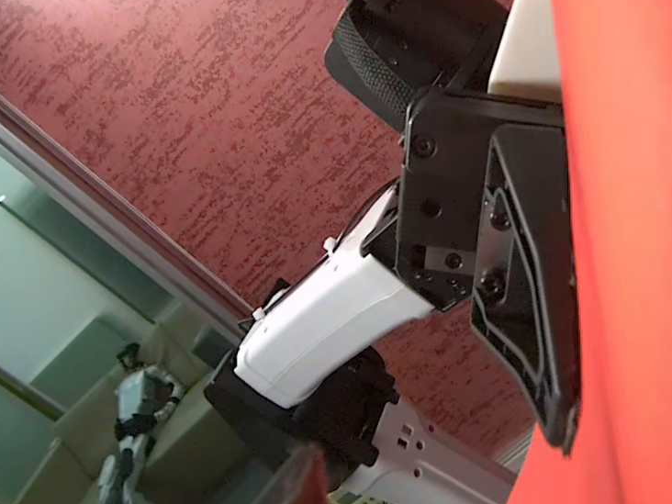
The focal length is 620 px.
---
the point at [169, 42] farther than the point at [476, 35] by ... 47.2 centimeters
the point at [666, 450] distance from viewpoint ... 6.2 centimeters
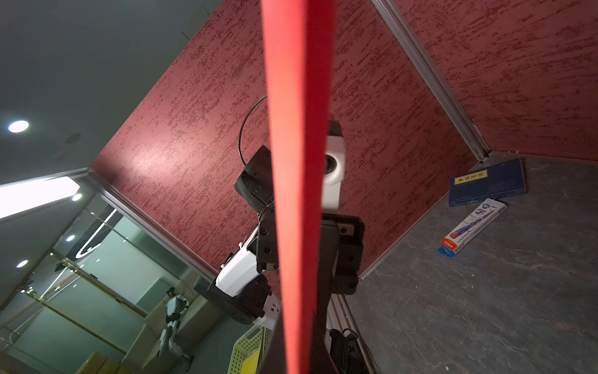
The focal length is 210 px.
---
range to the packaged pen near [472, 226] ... 59.1 centimeters
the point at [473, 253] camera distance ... 55.6 centimeters
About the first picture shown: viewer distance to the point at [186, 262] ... 83.1 centimeters
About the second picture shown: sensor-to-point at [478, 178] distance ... 68.7 centimeters
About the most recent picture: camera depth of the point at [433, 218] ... 72.6 centimeters
